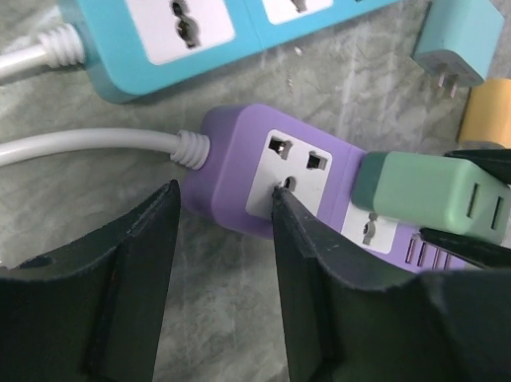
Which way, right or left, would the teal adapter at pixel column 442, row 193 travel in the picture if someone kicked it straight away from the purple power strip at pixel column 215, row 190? right
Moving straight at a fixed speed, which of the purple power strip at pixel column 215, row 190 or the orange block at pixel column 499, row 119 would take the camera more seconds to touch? the orange block
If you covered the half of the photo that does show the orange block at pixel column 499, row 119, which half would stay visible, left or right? left
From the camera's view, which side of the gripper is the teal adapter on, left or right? right
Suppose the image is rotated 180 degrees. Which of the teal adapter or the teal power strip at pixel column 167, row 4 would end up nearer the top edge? the teal adapter
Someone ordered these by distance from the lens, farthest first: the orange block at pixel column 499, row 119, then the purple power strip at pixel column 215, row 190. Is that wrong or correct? correct
